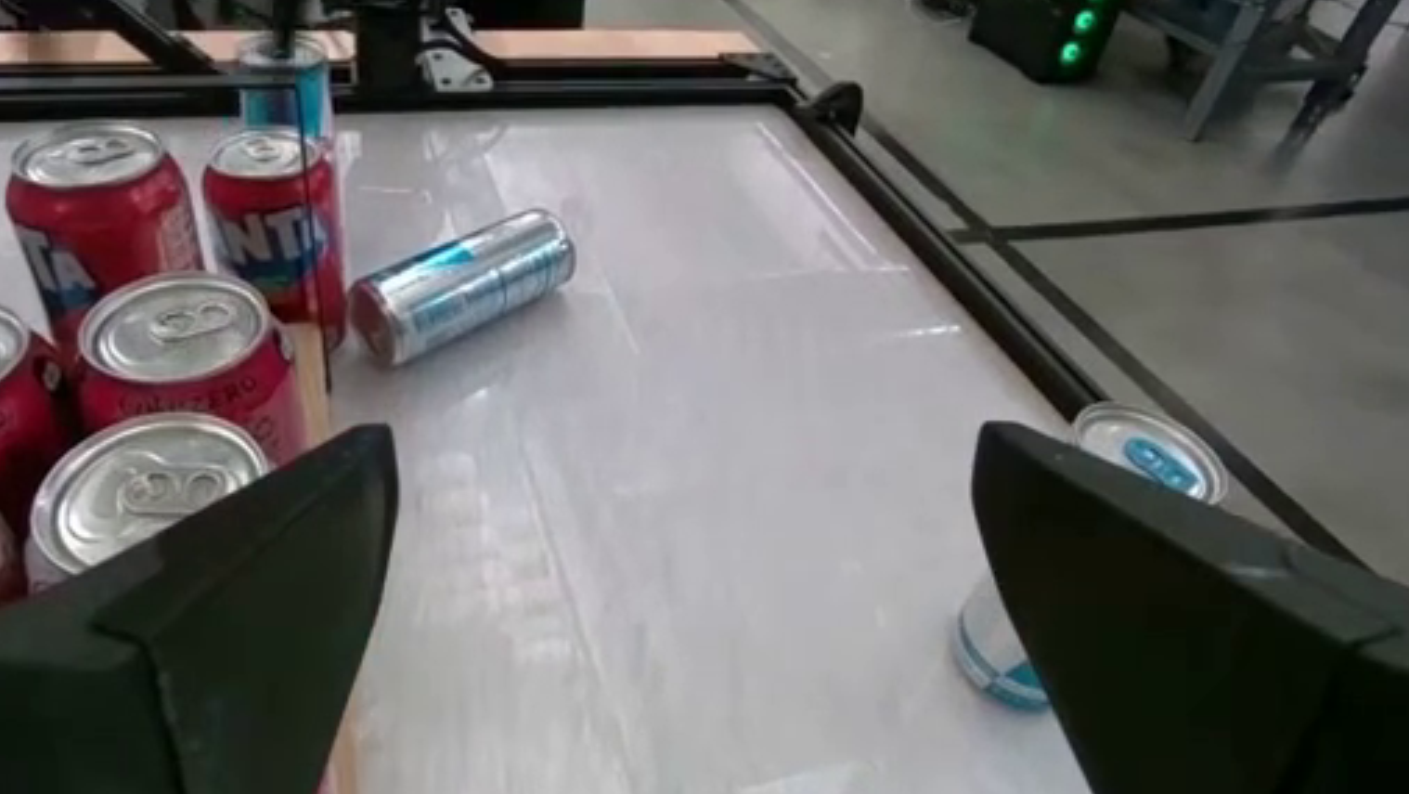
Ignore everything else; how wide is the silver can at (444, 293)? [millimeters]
49 millimeters
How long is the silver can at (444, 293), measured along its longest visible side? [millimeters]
138 millimeters
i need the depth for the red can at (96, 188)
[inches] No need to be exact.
13 inches
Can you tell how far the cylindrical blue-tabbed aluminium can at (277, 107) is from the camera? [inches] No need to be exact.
20 inches
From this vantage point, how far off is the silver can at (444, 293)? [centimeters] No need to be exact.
50 centimeters
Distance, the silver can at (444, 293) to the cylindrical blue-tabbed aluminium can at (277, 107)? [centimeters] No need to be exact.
15 centimeters
